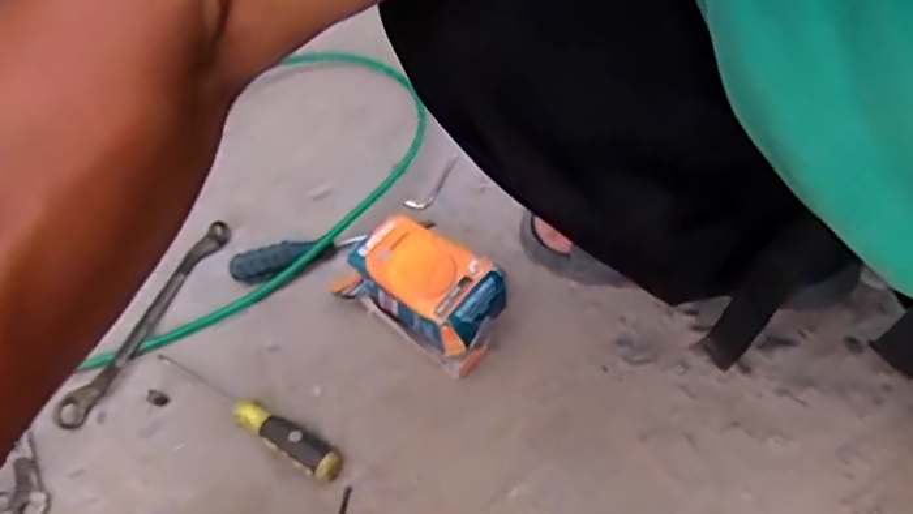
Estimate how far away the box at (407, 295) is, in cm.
64.9
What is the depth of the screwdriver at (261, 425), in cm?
63.6
